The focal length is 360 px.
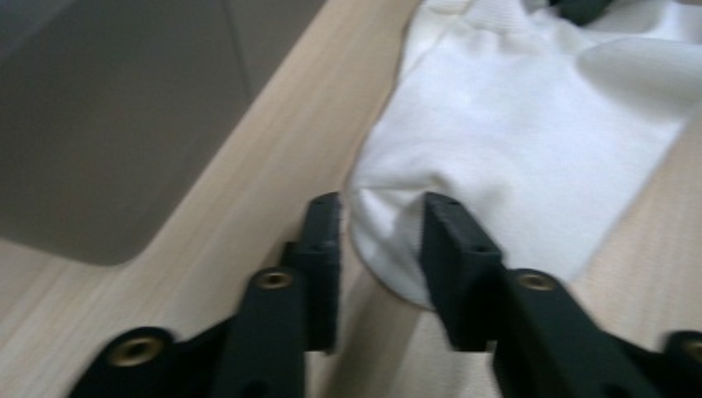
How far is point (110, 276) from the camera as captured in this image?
0.108 metres

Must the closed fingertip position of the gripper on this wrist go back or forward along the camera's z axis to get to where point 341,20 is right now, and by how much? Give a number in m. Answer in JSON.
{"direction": "forward", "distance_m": 0.042}

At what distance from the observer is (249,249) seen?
11.3 cm

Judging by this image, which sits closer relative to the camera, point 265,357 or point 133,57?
point 265,357

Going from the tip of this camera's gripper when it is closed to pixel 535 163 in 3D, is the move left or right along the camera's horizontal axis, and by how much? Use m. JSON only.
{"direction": "right", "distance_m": 0.043}

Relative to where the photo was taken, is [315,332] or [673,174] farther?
[673,174]

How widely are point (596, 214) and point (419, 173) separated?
65 millimetres

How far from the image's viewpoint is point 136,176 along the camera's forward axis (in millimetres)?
90

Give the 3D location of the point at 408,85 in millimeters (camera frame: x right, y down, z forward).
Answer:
(21, -42, 131)

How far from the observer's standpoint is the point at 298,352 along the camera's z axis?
2.04 inches

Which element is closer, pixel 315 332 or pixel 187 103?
pixel 315 332

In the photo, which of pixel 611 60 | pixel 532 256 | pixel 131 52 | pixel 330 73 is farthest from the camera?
pixel 330 73

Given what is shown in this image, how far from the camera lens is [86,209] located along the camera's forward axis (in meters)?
0.081

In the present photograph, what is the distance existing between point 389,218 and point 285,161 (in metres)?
0.047

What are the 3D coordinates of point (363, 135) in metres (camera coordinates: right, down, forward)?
(0.004, -0.024, 0.132)

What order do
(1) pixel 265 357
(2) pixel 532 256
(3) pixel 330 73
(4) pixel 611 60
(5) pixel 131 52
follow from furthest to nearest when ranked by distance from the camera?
(3) pixel 330 73
(4) pixel 611 60
(2) pixel 532 256
(5) pixel 131 52
(1) pixel 265 357

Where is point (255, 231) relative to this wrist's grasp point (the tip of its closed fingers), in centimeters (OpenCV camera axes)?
(-4.0, 0.3, 0.2)

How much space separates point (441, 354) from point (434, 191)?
47mm

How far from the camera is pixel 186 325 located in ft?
0.339

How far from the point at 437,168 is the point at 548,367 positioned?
5.9cm

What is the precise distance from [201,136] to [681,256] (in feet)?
0.526

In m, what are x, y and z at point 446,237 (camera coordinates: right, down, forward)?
(0.020, 0.008, 0.077)

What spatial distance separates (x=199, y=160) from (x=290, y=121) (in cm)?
3.5

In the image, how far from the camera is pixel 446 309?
76mm

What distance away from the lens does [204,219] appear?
0.116 metres

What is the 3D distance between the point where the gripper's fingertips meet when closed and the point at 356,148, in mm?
31

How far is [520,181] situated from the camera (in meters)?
0.098
